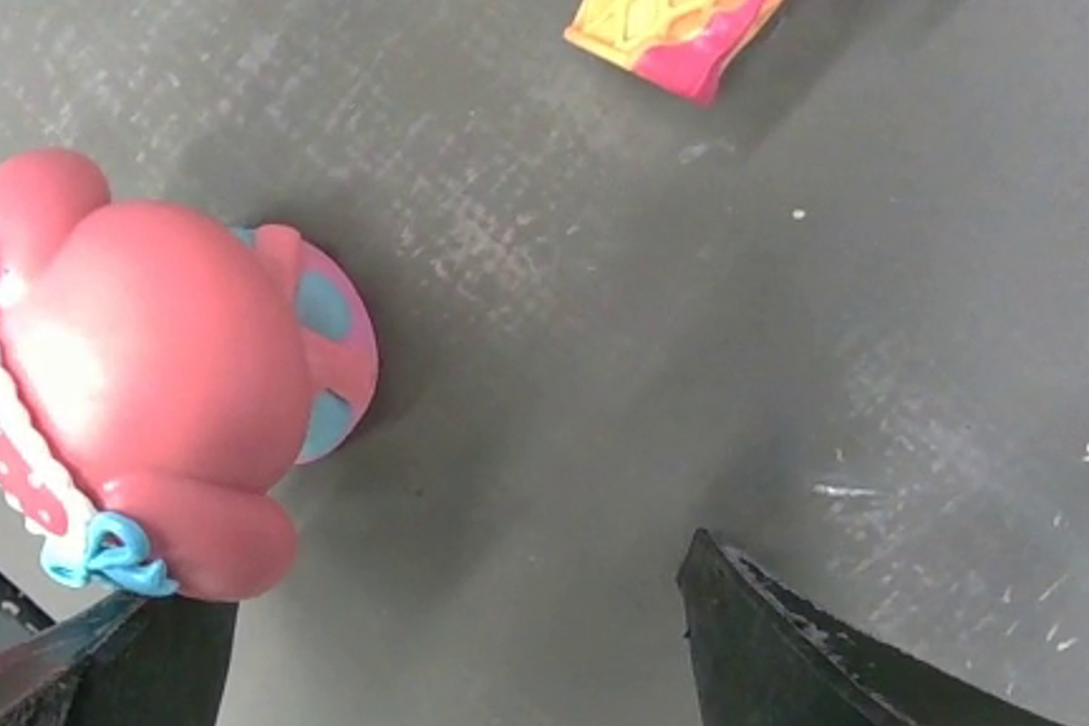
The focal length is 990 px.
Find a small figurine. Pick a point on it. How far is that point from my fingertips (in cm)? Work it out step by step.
Where the fingertips would meet: at (461, 561), depth ≈ 14.9 cm
Small figurine: at (147, 356), depth ≈ 10.4 cm
Forward = object depth - fingertip depth = 10.4 - 14.9 = -4.5 cm
Right of the fingertips ≈ -3.2 cm
Down from the fingertips ≈ -2.8 cm
Distance = √(forward² + right² + down²) = √((-4.5)² + (-3.2)² + (-2.8)²) = 6.2 cm
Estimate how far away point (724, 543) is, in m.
0.152
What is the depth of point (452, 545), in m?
0.158
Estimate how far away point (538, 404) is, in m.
0.152
